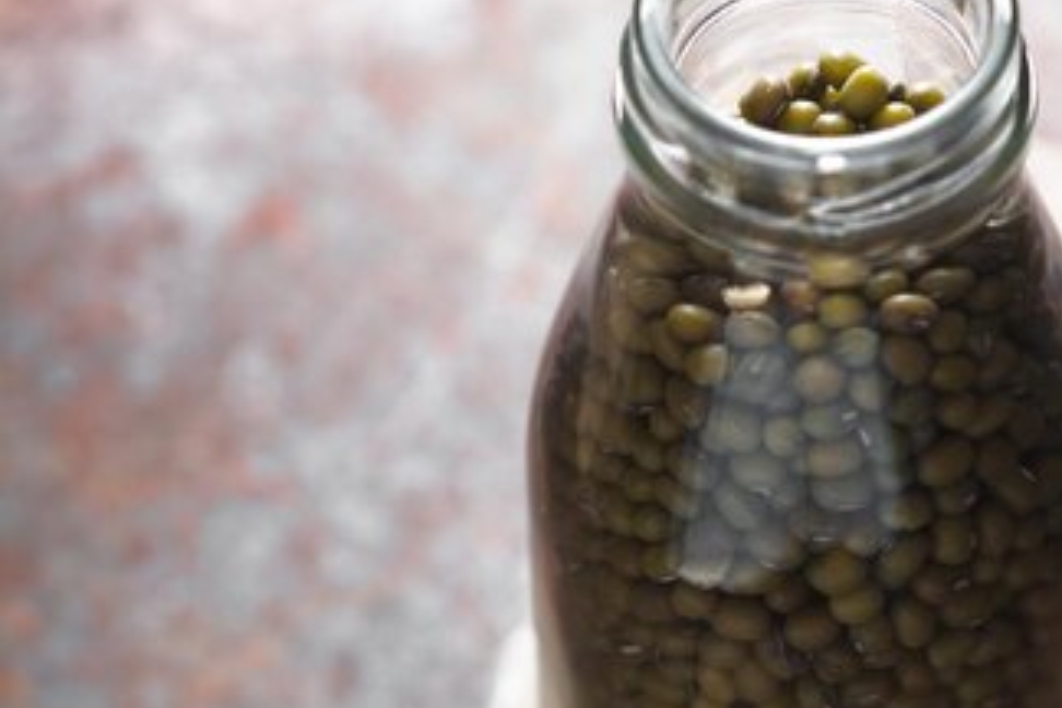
For this image, determine the depth of the bottle neck at [798, 14]. Report lengths in millimetres. Tell me briefly.
=> From where the picture was taken, the bottle neck at [798, 14] is about 479 mm away.
